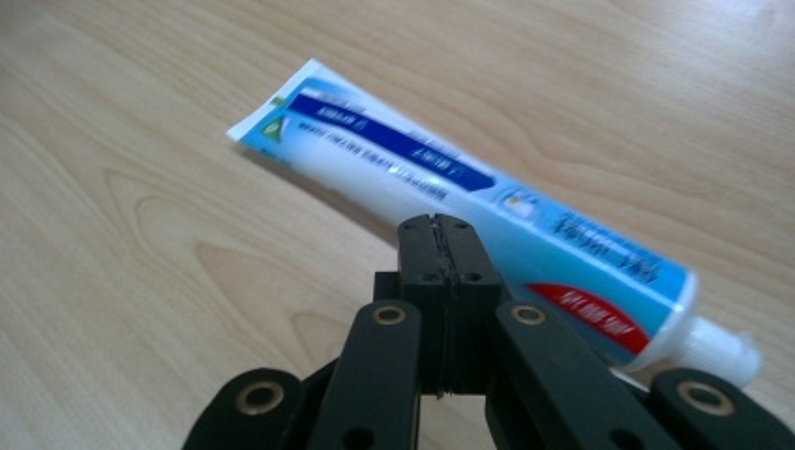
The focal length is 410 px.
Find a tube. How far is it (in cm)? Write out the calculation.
Location: (404, 177)
Edge pixels: (265, 103), (754, 376)
Apparent size = √((754 − 265)² + (376 − 103)²) = 560 px
True size ≈ 21.8 cm
Distance from the camera = focal length × true size / apparent size = 410 × 21.8 / 560 = 16.0 cm
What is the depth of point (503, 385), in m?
0.071
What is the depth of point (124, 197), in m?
0.195
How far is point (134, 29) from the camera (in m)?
0.249
